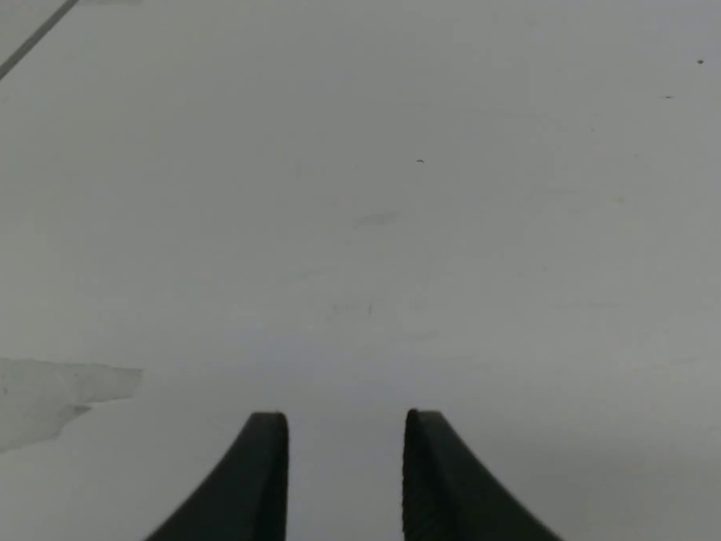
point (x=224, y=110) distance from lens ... 38.5 cm
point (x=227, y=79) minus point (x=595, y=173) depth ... 7.2 cm
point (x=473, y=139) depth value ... 35.9 cm
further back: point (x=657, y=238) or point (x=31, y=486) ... Point (x=657, y=238)
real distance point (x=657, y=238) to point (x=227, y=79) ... 24.4 cm
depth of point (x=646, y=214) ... 31.5 cm
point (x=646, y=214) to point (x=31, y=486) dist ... 26.1 cm
